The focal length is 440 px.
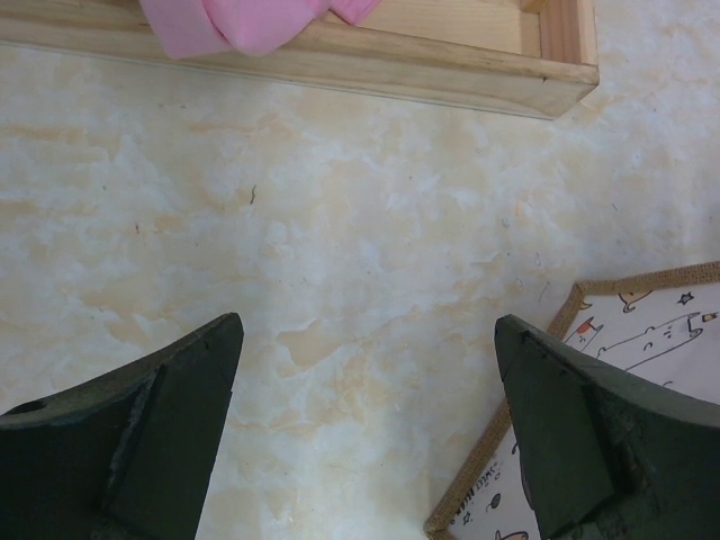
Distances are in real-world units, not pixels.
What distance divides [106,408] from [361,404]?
0.231 meters

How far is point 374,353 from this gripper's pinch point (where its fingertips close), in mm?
160

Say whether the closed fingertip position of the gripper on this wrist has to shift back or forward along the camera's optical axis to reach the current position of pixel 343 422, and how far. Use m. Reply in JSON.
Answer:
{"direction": "forward", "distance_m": 0.142}

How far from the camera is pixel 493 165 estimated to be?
13.80 inches

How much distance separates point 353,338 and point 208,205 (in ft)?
0.440

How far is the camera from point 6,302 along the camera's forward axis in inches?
10.36

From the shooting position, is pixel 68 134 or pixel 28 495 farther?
pixel 68 134

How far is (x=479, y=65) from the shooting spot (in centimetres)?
30.3

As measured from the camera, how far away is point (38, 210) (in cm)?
27.6

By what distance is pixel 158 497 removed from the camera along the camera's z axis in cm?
9.6

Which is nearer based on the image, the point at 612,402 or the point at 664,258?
the point at 612,402

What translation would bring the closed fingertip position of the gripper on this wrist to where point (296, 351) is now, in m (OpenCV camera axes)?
(-0.047, 0.035, 0.144)

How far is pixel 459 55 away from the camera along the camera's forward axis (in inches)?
11.74

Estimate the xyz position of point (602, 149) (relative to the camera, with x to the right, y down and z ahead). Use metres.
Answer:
(0.205, -0.105, 0.377)

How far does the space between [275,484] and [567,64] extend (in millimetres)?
352

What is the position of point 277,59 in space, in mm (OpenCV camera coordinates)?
(-61, -145, 299)

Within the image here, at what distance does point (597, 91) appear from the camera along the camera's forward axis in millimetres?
387

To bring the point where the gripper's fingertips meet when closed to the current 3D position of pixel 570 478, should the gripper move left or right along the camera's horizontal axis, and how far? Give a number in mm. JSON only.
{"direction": "right", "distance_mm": 42}

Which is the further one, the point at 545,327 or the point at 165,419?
the point at 545,327

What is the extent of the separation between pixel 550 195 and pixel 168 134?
0.966 feet

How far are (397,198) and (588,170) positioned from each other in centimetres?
17.3

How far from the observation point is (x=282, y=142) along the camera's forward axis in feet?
1.041

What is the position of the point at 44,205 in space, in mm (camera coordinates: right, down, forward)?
(-205, -42, 277)

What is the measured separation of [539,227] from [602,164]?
0.292 ft

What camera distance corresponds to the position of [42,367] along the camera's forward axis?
26.1 cm

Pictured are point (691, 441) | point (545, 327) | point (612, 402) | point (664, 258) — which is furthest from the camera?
point (664, 258)

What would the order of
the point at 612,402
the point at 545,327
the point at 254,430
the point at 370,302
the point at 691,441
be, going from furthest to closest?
the point at 545,327 > the point at 370,302 > the point at 254,430 > the point at 612,402 > the point at 691,441
